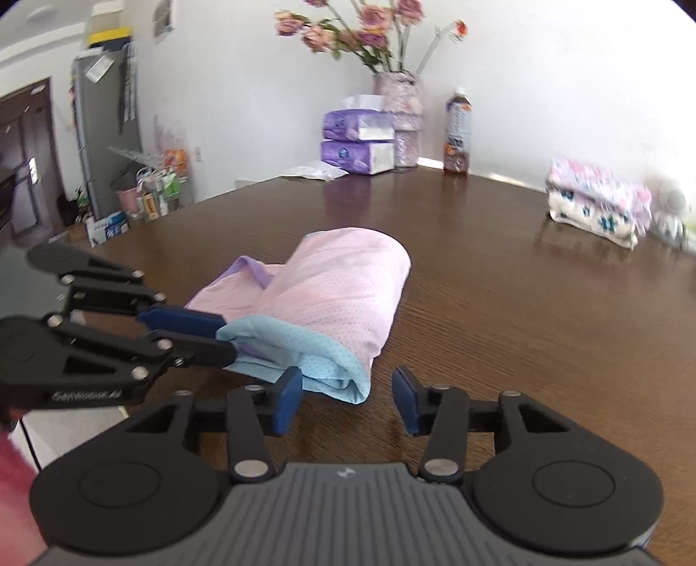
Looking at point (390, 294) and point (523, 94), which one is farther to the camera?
point (523, 94)

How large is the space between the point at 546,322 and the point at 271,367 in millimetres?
213

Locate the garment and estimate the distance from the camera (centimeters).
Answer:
[343, 283], 20.5 centimeters

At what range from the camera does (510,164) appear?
2.144 feet

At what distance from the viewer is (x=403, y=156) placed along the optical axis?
28.74 inches

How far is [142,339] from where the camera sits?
142 millimetres

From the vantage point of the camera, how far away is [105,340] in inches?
4.81

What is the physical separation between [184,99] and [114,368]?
6.446 feet

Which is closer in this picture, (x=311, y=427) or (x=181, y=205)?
(x=311, y=427)

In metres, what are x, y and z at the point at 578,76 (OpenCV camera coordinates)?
(0.496, -0.468, 0.442)

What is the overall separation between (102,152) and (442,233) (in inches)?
116.81

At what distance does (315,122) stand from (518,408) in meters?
1.10

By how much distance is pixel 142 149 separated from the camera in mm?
2196

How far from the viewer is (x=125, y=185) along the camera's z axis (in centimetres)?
197.2

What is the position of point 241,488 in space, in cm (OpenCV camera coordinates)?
(-1.9, 3.4, 4.8)

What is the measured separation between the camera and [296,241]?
37.0 cm

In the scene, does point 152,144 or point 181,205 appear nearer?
point 181,205

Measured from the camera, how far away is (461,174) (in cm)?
69.9
